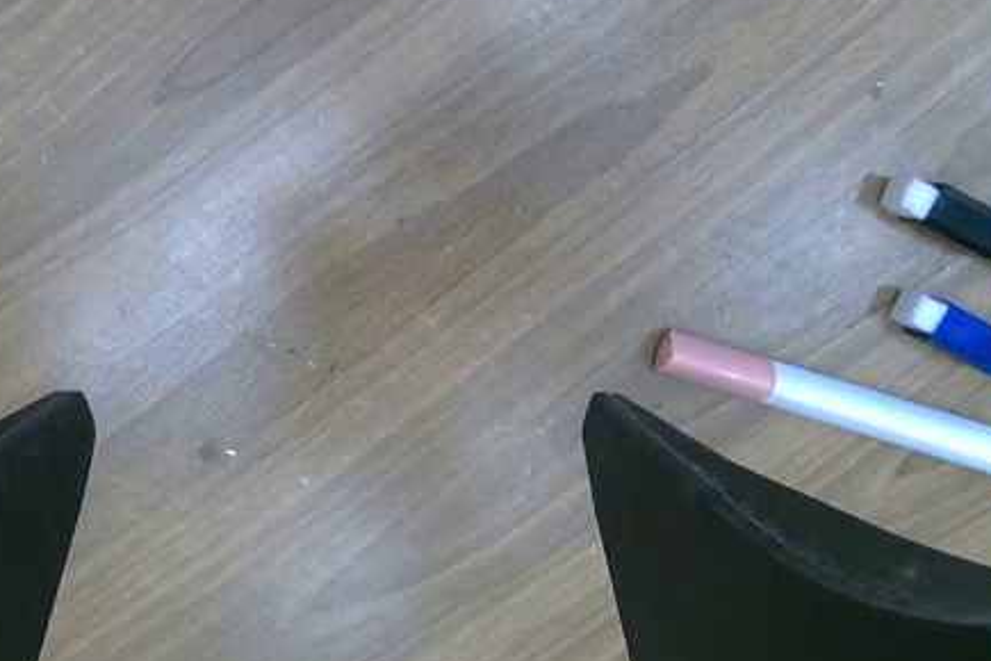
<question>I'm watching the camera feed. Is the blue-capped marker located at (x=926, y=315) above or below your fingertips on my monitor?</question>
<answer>Above.</answer>
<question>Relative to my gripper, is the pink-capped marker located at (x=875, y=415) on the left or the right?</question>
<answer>Right.</answer>
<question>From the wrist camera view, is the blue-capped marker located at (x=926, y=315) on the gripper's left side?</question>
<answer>No.</answer>
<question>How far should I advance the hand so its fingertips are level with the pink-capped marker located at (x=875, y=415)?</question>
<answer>5.3 centimeters.</answer>
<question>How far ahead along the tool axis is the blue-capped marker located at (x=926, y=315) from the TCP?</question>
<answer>6.9 centimeters.</answer>
